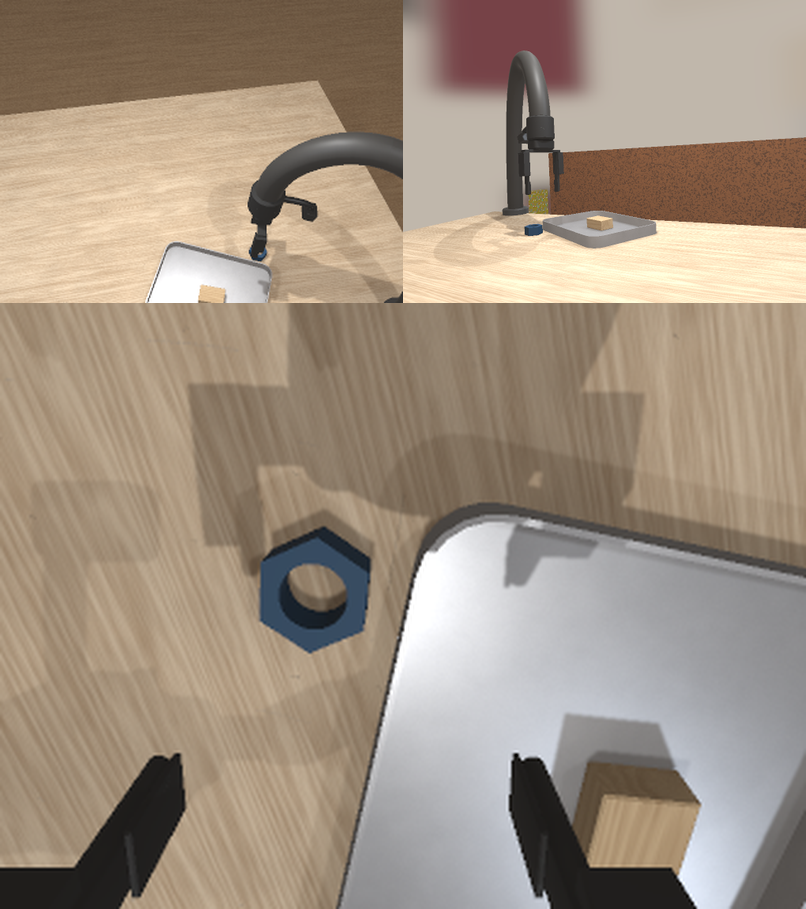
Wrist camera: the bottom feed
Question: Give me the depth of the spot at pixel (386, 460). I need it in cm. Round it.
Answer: Roughly 23 centimetres.

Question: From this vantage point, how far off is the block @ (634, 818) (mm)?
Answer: I'd say 246 millimetres.

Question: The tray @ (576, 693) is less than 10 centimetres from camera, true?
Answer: No.

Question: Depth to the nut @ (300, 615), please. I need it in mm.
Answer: Approximately 237 millimetres.

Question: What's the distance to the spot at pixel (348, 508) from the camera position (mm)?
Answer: Approximately 234 millimetres.

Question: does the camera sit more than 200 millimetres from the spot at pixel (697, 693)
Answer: Yes.

